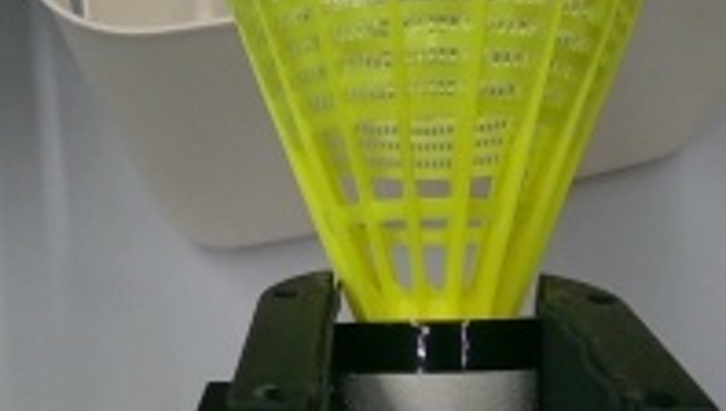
Work out how far the yellow shuttlecock at 434,75 is from the camera's viewpoint. Give it in centimetres. A rough figure will do.

9

